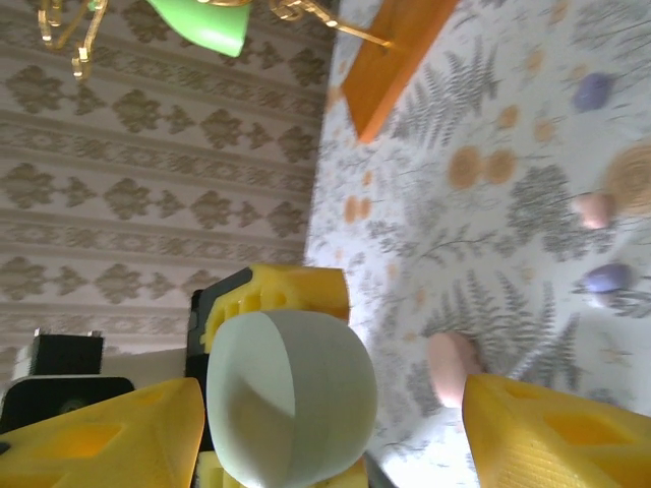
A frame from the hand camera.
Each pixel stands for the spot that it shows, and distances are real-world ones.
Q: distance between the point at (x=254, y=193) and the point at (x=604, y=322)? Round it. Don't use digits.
Fifty-nine centimetres.
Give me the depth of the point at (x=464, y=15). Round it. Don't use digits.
Thirty-eight centimetres.
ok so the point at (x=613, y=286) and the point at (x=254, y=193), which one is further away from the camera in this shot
The point at (x=254, y=193).
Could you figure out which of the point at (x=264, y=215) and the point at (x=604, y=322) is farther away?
The point at (x=264, y=215).
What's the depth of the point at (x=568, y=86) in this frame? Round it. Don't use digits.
Twenty-seven centimetres.
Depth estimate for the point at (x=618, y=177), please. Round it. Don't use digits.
Twenty-four centimetres.
